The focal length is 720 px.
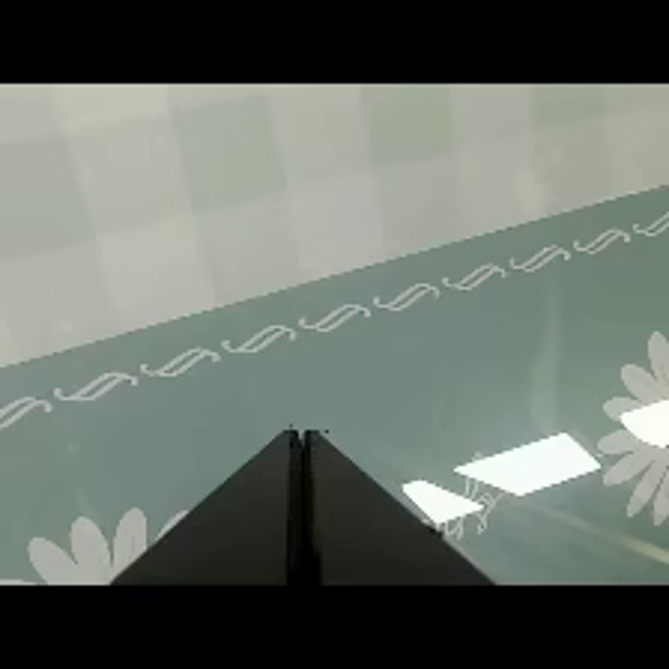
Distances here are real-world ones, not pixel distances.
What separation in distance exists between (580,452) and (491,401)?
66mm

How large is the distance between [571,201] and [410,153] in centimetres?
8.8

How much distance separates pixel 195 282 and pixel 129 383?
50mm

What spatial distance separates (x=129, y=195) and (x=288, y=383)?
0.341ft

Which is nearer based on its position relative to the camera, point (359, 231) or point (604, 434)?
point (359, 231)

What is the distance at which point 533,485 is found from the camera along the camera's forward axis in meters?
0.374

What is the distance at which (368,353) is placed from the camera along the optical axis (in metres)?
0.326

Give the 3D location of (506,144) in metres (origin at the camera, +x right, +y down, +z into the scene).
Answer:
(0.087, -0.091, 0.323)

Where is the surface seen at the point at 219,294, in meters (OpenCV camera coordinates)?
(-0.038, -0.022, 0.298)

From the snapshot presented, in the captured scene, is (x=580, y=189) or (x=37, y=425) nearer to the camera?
(x=37, y=425)

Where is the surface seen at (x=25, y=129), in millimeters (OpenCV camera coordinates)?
(-104, -79, 261)

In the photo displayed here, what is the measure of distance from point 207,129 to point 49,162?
61 millimetres

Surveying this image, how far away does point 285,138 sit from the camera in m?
0.291

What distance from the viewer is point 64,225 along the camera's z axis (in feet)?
0.894

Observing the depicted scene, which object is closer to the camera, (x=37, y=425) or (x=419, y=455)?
(x=37, y=425)

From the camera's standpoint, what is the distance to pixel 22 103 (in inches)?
10.19

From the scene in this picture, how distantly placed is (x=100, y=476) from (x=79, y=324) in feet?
0.215

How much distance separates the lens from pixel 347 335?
12.64 inches

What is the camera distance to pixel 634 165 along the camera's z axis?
0.347m

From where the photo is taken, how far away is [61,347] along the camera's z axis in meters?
0.283

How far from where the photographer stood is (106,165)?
27.2cm
